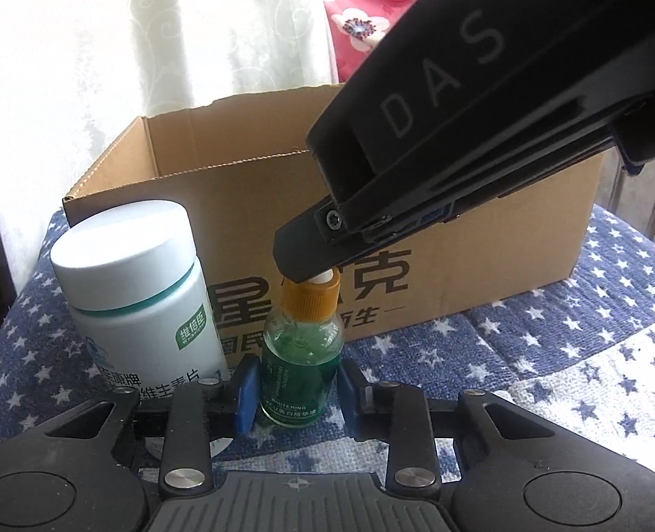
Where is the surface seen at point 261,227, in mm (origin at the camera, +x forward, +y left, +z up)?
(169, 29, 17)

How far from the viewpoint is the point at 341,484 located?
6.1 centimetres

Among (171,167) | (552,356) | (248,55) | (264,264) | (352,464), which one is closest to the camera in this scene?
(352,464)

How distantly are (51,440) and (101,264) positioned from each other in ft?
0.191

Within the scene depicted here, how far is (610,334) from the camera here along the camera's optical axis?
0.214 meters

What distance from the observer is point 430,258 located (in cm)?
20.8

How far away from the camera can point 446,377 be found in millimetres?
199

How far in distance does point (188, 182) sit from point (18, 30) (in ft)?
1.335

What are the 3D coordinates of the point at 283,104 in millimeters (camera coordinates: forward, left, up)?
(338, 39, 151)

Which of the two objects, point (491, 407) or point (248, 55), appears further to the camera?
point (248, 55)

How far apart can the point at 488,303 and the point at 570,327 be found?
0.207ft

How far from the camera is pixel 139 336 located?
120 mm

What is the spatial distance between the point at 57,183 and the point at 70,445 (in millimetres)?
526

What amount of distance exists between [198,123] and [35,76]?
0.262m

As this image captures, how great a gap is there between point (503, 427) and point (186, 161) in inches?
13.34

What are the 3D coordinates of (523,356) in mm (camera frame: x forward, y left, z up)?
(206, -118, -53)

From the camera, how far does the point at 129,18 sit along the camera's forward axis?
65.8cm

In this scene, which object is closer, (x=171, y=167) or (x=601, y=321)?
(x=601, y=321)

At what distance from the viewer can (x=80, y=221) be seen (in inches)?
5.41

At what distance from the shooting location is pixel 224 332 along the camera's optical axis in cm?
19.4

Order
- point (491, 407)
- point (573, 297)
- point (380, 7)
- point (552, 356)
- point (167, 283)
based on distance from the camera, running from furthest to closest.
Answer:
point (380, 7), point (573, 297), point (552, 356), point (167, 283), point (491, 407)

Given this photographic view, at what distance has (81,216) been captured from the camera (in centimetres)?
13.7
